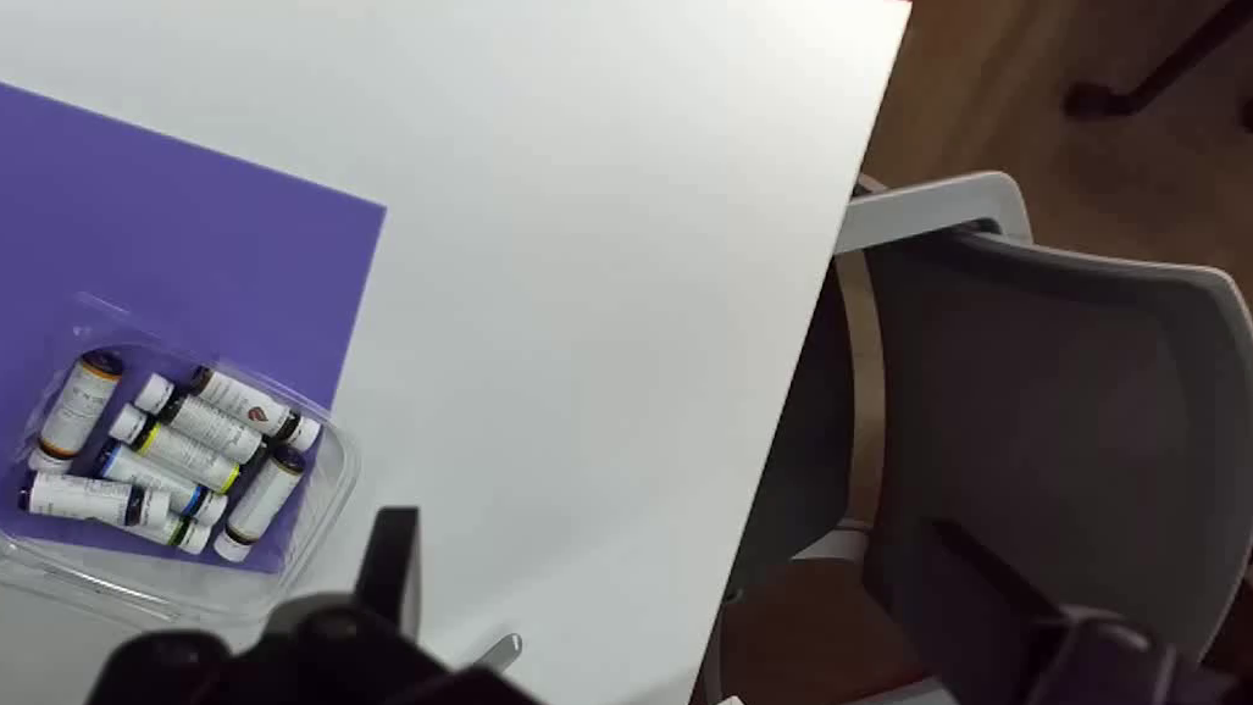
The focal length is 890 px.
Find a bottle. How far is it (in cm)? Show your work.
Pixel: (219, 390)
Endpoints: (194, 374), (313, 442)
Size in pixels = √((313 − 194)² + (442 − 374)²) = 137 px
Physical size ≈ 8.0 cm
Depth = focal length × physical size ÷ size in pixels = 890 × 8.0 ÷ 137 = 52.0 cm
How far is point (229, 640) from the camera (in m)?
0.617
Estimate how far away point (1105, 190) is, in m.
1.618
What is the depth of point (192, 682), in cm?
10.2
